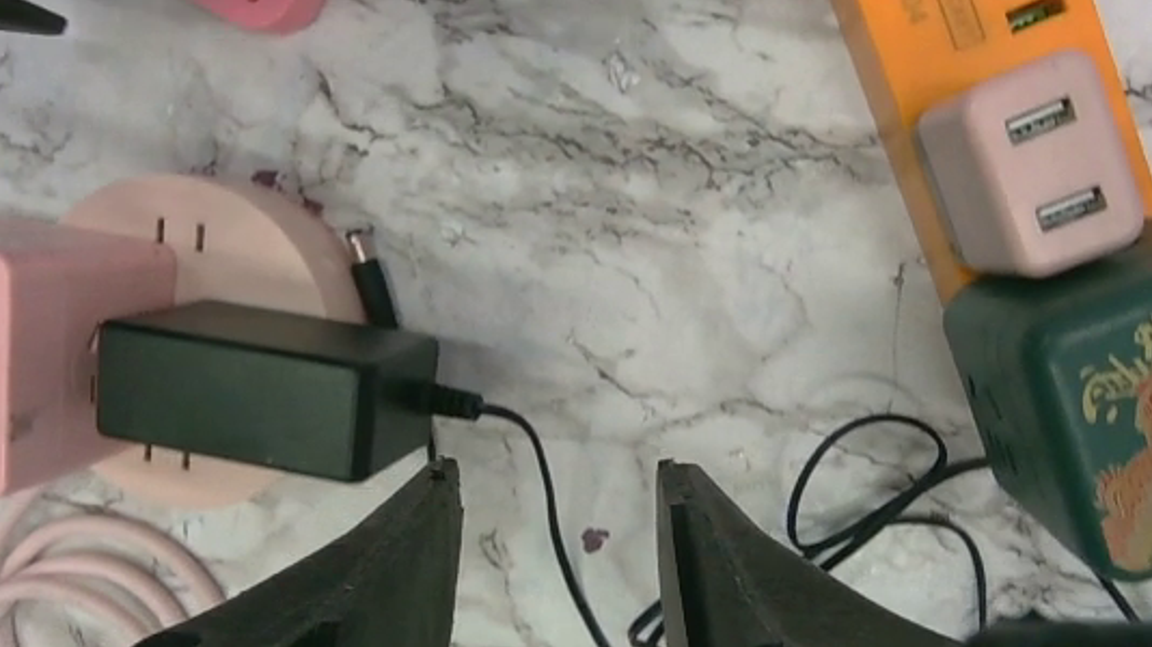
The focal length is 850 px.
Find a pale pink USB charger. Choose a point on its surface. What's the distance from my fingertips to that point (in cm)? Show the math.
Where the fingertips would meet: at (564, 483), depth ≈ 14.9 cm
Pale pink USB charger: at (1034, 162), depth ≈ 16.2 cm
Ahead = object depth - fingertip depth = 16.2 - 14.9 = 1.3 cm
Right of the fingertips ≈ 9.0 cm
Down from the fingertips ≈ -6.0 cm
Straight-line distance = √(ahead² + right² + down²) = √(1.3² + 9.0² + (-6.0)²) = 10.9 cm
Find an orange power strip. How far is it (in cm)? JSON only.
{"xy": [980, 24], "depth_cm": 20.0}
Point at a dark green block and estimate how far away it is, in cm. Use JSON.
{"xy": [1142, 389], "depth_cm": 15.2}
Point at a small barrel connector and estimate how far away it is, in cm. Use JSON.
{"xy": [365, 272], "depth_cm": 25.9}
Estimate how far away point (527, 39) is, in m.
0.25
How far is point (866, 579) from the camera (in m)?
0.26
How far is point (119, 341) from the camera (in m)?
0.20
